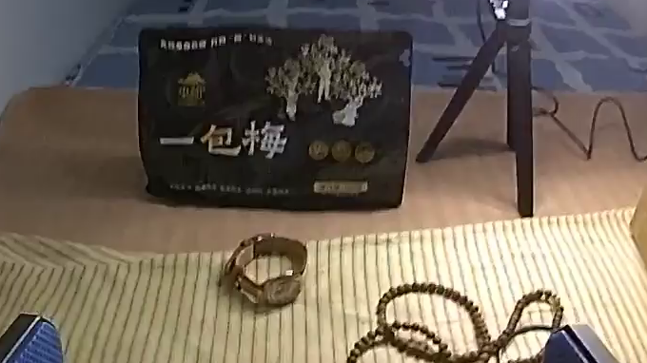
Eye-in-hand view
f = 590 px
> Should the robot plan a narrower path for the black snack bag at [276, 120] than for the gold watch?
no
> Compared with the gold watch, is the black snack bag at [276, 120] the object that calls for a narrower grip from the robot hand?
no
